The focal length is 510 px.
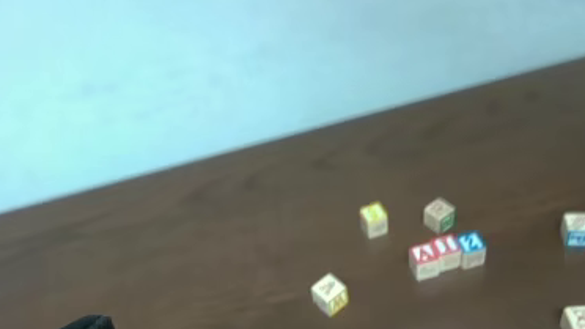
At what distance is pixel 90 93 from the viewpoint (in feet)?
2.72

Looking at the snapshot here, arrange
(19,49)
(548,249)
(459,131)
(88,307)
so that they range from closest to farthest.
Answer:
(548,249) → (88,307) → (19,49) → (459,131)

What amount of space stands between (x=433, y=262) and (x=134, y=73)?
0.54m

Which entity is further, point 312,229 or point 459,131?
point 459,131

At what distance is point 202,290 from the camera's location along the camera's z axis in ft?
2.20

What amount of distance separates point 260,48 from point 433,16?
311 millimetres

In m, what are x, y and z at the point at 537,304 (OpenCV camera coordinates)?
(0.284, 0.163, 0.565)

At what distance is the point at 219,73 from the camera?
0.86 m

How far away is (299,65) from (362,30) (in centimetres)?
12.3

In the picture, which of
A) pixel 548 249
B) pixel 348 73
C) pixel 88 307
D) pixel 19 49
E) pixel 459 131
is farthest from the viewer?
pixel 348 73

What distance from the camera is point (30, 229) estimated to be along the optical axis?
2.699ft

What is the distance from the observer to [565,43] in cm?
97.5

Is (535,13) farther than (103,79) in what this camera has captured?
Yes

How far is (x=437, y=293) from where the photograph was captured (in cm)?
60.1

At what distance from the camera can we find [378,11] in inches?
33.81

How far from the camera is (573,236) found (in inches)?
24.01

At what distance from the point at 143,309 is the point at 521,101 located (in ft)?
2.30

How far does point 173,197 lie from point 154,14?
27.9 centimetres

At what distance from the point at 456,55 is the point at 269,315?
60.1cm

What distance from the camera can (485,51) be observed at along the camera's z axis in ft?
3.10

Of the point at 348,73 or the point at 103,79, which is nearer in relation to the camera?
the point at 103,79

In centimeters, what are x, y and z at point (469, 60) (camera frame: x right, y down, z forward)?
(33.9, -19.9, 94.6)

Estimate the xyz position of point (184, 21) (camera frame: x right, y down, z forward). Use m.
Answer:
(-0.162, -0.219, 0.802)
